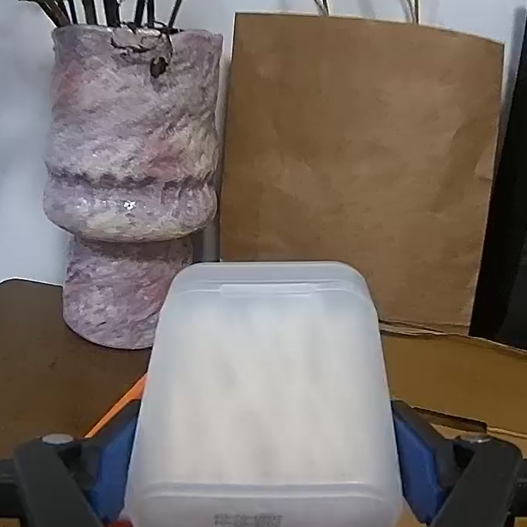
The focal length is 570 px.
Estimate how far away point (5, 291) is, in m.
0.504
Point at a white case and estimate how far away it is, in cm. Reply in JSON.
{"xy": [265, 443], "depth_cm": 11.7}
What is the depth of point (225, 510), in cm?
10.8
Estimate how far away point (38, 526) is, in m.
0.069
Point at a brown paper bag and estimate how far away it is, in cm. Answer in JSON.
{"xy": [359, 131], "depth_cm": 40.0}
